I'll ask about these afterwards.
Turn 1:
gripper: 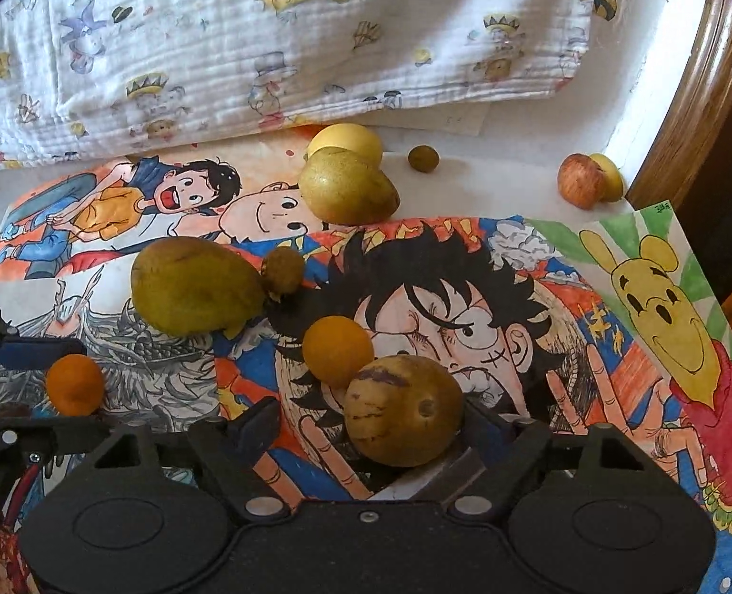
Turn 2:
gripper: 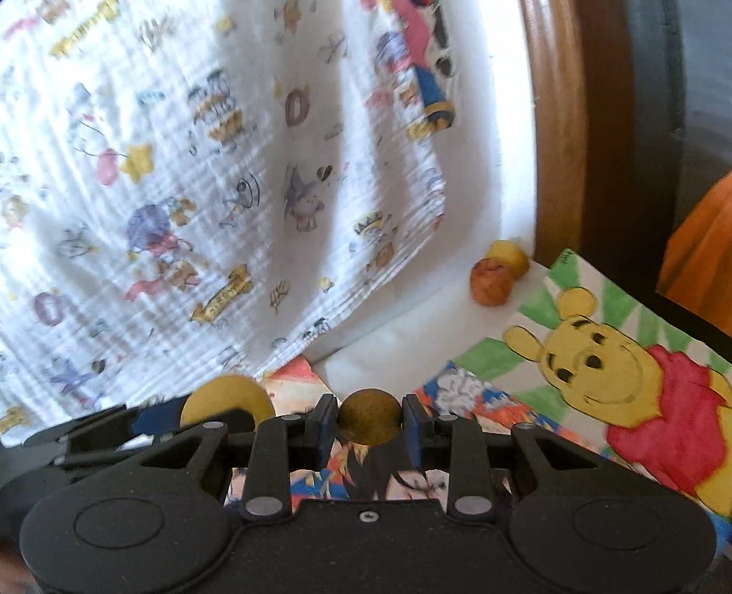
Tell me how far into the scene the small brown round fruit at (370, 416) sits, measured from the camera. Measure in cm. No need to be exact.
It's roughly 12 cm from the lens.
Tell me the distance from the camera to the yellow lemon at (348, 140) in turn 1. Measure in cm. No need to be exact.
Depth: 25 cm.
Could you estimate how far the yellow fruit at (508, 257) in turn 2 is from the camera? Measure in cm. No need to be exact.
About 47 cm from the camera.
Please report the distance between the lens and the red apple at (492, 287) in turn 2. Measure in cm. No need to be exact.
Estimated at 45 cm.
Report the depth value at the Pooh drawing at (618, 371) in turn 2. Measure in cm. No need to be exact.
33 cm or so.
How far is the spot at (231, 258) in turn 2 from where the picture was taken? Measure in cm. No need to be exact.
Looks like 30 cm.
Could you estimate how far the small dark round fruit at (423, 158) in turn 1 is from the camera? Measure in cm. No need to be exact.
I'd say 32 cm.
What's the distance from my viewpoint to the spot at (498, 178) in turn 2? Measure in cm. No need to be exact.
Close to 49 cm.
